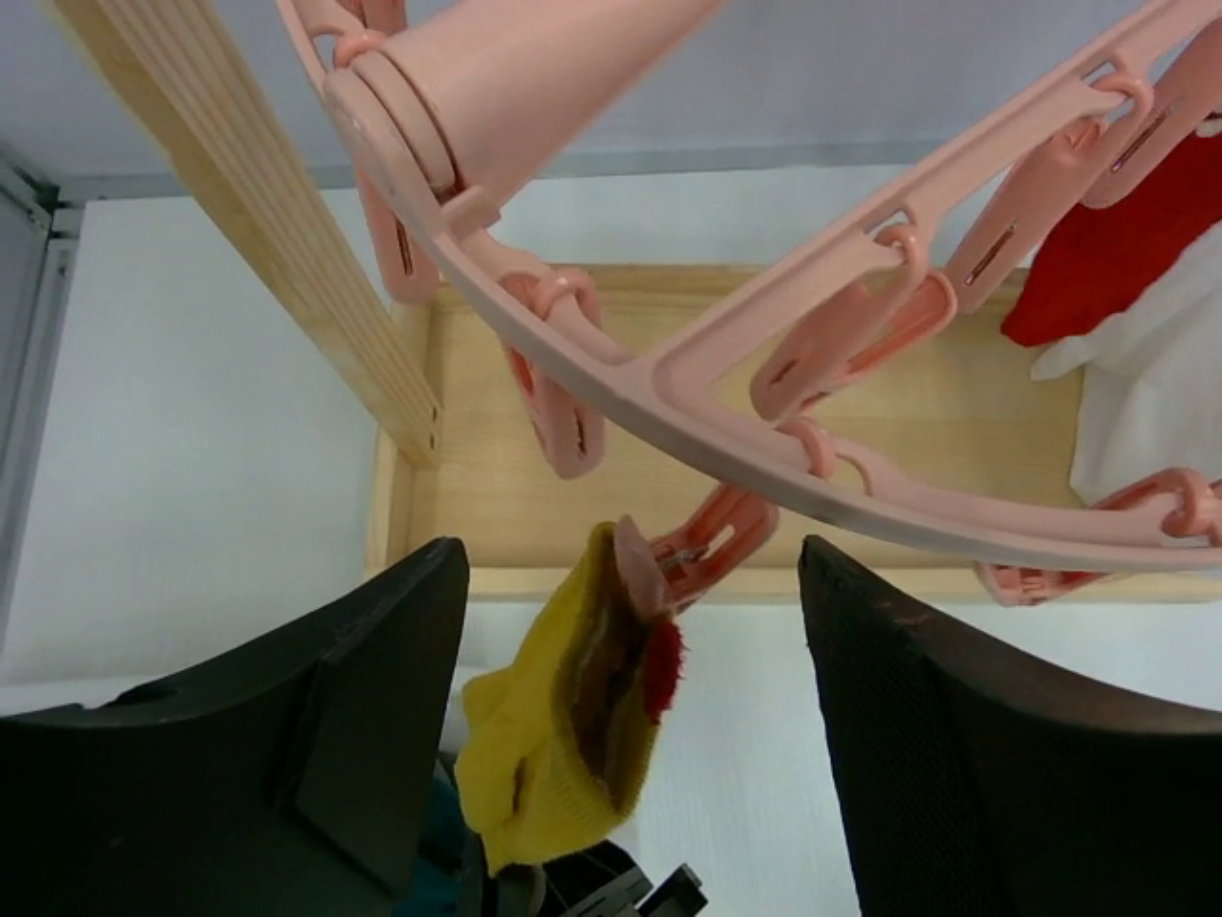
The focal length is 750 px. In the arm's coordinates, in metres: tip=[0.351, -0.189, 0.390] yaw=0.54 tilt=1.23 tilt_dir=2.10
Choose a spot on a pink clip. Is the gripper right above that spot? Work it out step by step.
Pink clip: at (1190, 526)
Where the gripper would land: (613, 684)
Offset right in the image ≈ 0.097 m
Offset up in the image ≈ 0.000 m
Image right, in the arm's axes = (cos(yaw), sin(yaw)) = (cos(0.54), sin(0.54)) = (0.858, 0.514)
Image up, in the arm's axes = (-sin(yaw), cos(yaw)) = (-0.514, 0.858)
Move = offset right × image right + offset up × image up = 0.097 × (0.858, 0.514) + 0.000 × (-0.514, 0.858) = (0.083, 0.050) m
Target = tip + move = (0.351, -0.189) + (0.083, 0.050) = (0.434, -0.139) m
Length of the move = √(0.083² + 0.050²) = 0.097 m
Lined up (within 0.02 m)? 0.097 ≥ 0.02, so no
